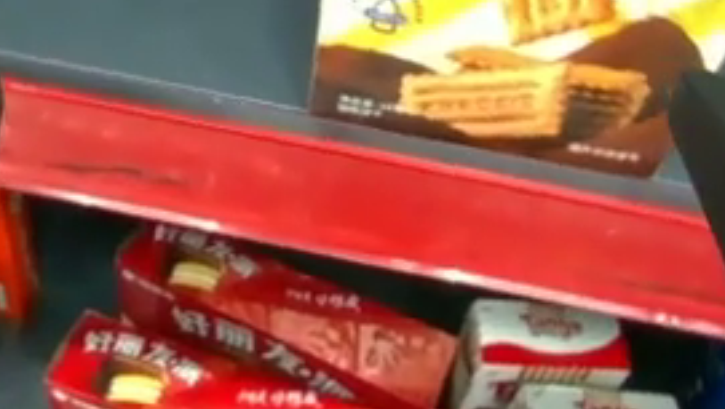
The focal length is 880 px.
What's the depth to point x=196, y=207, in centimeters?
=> Around 28.9cm
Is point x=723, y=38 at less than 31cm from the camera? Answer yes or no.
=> Yes
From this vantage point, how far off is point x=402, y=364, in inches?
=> Around 22.3in
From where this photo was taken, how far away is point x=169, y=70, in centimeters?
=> Around 28.9cm
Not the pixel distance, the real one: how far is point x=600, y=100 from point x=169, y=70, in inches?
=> Around 5.4in
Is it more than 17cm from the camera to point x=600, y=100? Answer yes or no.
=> Yes
